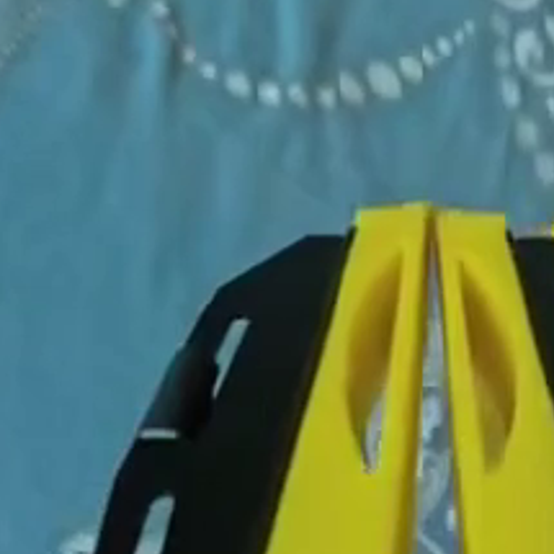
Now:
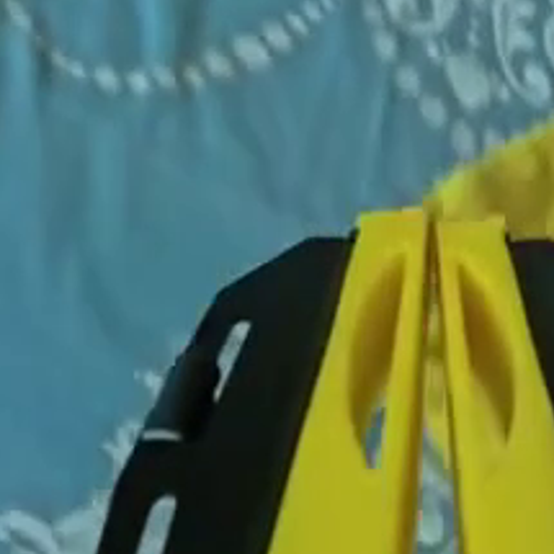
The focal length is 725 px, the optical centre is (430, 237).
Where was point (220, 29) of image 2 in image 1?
[356, 51]
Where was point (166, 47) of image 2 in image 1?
[300, 61]
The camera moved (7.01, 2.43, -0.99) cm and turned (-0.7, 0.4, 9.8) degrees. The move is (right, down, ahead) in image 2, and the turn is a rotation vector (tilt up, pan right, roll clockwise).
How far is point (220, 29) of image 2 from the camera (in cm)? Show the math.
Same point in image 1: (356, 51)
Lens distortion: too large to triangulate
Depth by eye ≈ 46.6 cm
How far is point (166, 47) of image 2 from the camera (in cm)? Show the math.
Same point in image 1: (300, 61)
Lens distortion: too large to triangulate
Depth by eye ≈ 44.0 cm
